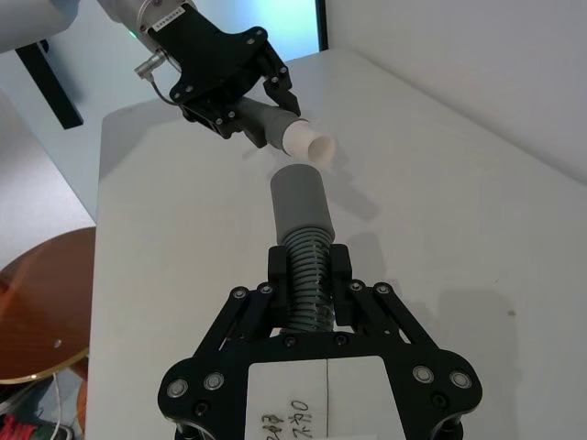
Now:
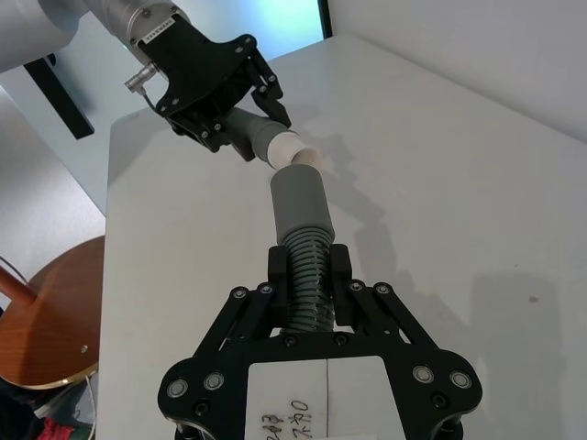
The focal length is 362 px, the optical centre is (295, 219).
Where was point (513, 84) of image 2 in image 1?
[500, 110]
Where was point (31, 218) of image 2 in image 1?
[3, 206]
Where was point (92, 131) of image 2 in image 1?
[81, 122]
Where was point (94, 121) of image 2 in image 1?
[84, 112]
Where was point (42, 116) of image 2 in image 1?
[29, 103]
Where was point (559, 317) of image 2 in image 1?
[535, 329]
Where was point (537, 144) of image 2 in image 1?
[519, 168]
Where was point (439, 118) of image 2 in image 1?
[430, 137]
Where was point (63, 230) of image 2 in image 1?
[37, 221]
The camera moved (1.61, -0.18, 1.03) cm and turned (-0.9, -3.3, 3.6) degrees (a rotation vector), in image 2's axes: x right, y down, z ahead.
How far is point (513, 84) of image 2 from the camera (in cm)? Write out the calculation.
In image 1: (500, 110)
Lens distortion: small
Corrected for the turn = (500, 110) rotated by (0.9, 3.3, -3.6) degrees = (522, 86)
Shift in x = 522 - 513 = 9 px, too small to triangulate
Estimated depth ~ 41.2 cm
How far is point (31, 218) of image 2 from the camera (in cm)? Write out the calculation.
In image 1: (3, 206)
Lens distortion: small
Corrected for the turn = (3, 206) rotated by (0.9, 3.3, -3.6) degrees = (35, 218)
Shift in x = 35 - 31 = 4 px, too small to triangulate
Estimated depth ~ 207.3 cm
